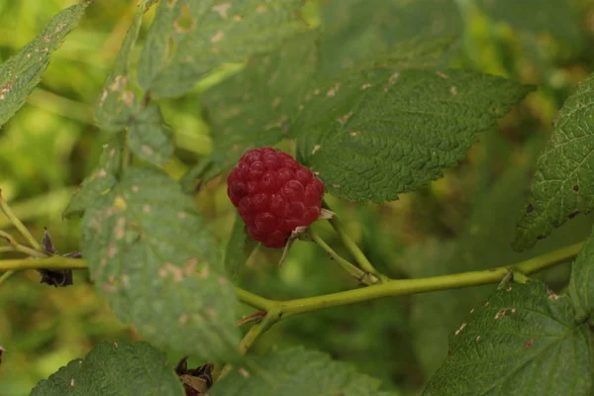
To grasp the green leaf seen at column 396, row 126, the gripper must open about 2.6 cm.
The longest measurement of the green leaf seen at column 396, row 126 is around 4.9 cm.
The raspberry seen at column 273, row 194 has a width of 1.7 cm.
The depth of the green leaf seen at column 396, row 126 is 21.5 cm.
